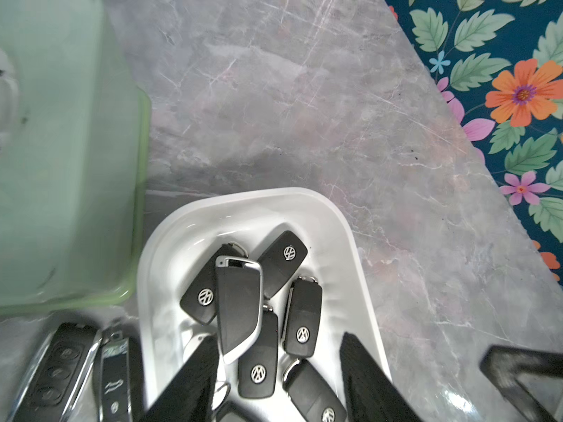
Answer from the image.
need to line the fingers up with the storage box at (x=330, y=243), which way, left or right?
From what I can see, right.
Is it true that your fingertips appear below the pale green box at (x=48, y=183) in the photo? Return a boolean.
True.
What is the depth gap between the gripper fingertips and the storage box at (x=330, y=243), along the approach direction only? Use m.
0.125 meters ahead.
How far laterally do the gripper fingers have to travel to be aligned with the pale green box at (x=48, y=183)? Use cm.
Estimate: 11.2 centimeters to the left.
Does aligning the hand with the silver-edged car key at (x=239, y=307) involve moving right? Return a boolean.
False
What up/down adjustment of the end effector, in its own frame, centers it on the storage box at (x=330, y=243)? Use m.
The up/down offset of the storage box at (x=330, y=243) from the tool axis, in the gripper's frame, is 0.037 meters down.
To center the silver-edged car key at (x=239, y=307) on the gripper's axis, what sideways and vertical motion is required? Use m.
It's 0.035 meters to the left and 0.059 meters down in the gripper's frame.
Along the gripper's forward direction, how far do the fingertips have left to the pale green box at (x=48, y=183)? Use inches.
Close to 1.7 inches.
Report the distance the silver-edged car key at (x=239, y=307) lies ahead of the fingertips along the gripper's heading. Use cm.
It's 7.3 centimeters.
